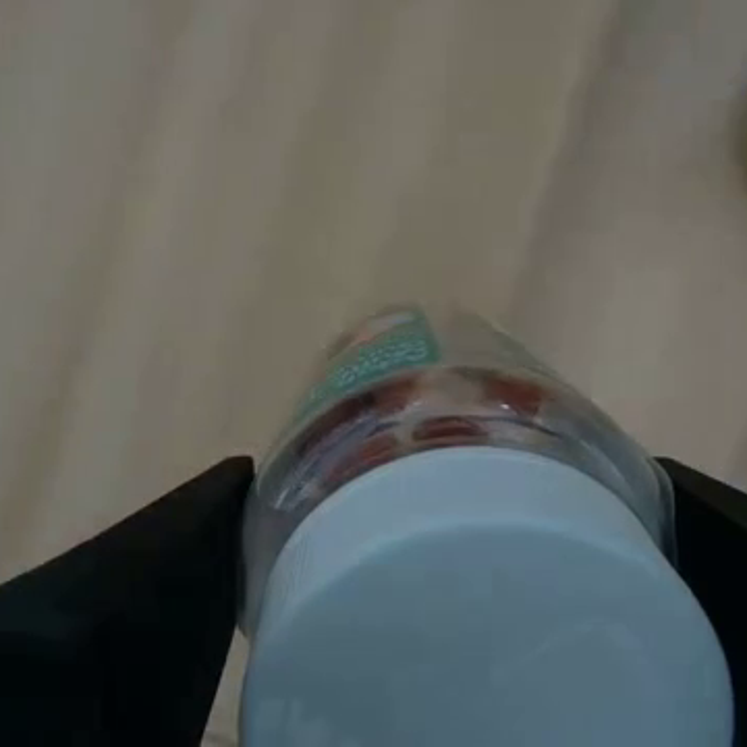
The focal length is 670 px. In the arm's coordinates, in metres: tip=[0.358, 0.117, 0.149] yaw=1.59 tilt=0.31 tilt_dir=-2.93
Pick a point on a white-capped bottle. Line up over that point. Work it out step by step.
White-capped bottle: at (476, 542)
Going straight down, the gripper lands at: (459, 496)
Gap right in the image ≈ 0.000 m
Gap up in the image ≈ 0.007 m, after correcting for the viewing angle (in raw pixels, the point is below the landing spot)
Image right, in the arm's axes = (cos(yaw), sin(yaw)) = (cos(1.59), sin(1.59)) = (-0.019, 1.000)
Image up, in the arm's axes = (-sin(yaw), cos(yaw)) = (-1.000, -0.019)
Move = gap right × image right + gap up × image up = 0.000 × (-0.019, 1.000) + 0.007 × (-1.000, -0.019) = (-0.007, 0.000) m
Goal = tip + move = (0.358, 0.117) + (-0.007, 0.000) = (0.351, 0.117) m
Distance to move = √((-0.007)² + 0.000²) = 0.007 m
Lined up before moving (within 0.02 m)? 0.007 < 0.02, so yes
